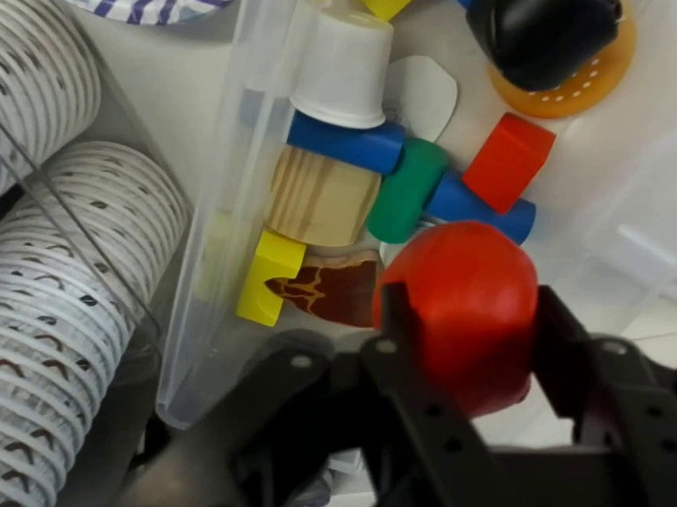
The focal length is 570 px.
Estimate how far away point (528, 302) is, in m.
0.154
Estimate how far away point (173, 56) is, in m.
0.315
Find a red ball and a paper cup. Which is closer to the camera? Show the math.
Red ball: at (466, 273), depth ~ 15.3 cm
Paper cup: at (340, 87), depth ~ 27.2 cm
Depths: 15.3 < 27.2
Closer: red ball
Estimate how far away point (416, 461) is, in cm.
8.5
